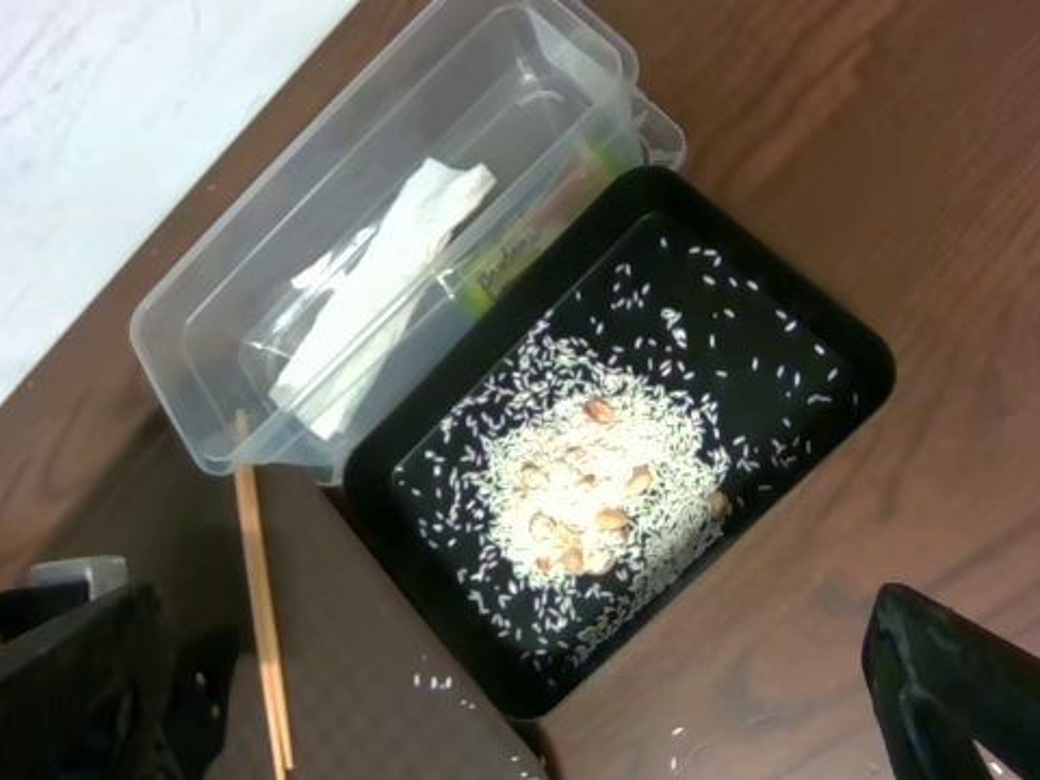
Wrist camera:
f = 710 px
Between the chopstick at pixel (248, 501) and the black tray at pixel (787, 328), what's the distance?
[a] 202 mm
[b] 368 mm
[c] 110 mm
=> b
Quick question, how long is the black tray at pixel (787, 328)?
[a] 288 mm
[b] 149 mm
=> a
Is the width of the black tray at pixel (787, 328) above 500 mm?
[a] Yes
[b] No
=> b
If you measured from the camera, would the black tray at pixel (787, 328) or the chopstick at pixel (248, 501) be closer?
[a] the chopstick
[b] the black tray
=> b
